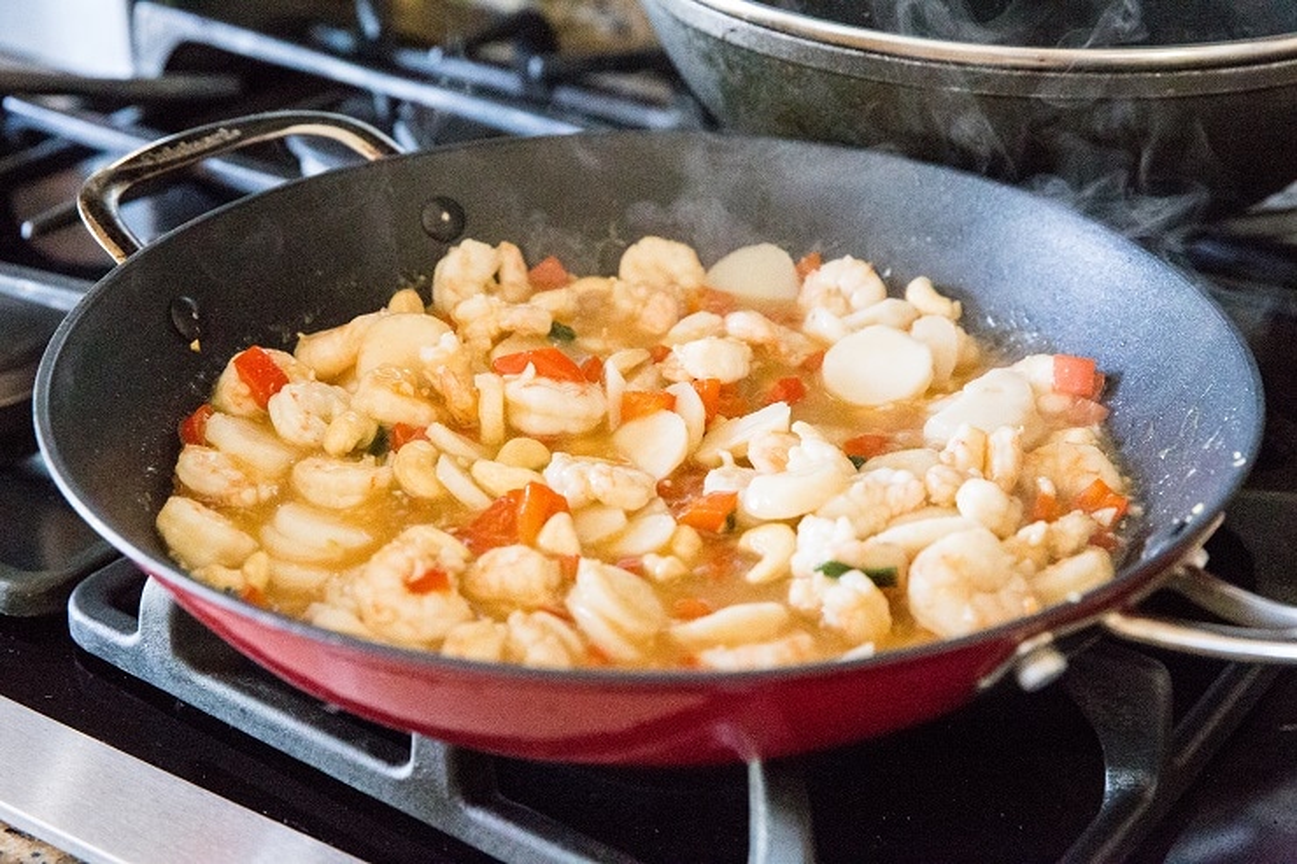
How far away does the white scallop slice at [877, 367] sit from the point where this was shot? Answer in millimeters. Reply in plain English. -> The depth of the white scallop slice at [877, 367] is 742 millimeters.
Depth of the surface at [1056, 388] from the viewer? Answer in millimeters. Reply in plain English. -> From where the picture was taken, the surface at [1056, 388] is about 716 millimeters away.
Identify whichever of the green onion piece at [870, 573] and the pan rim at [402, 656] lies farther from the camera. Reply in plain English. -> Of the green onion piece at [870, 573] and the pan rim at [402, 656], the one sitting further away is the green onion piece.
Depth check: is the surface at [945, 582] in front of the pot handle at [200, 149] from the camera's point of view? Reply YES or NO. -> YES.
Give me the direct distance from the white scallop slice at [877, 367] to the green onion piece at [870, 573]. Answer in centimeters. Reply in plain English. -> The white scallop slice at [877, 367] and the green onion piece at [870, 573] are 14.3 centimeters apart.
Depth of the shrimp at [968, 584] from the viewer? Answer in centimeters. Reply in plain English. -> The camera sees the shrimp at [968, 584] at a depth of 59.0 centimeters.
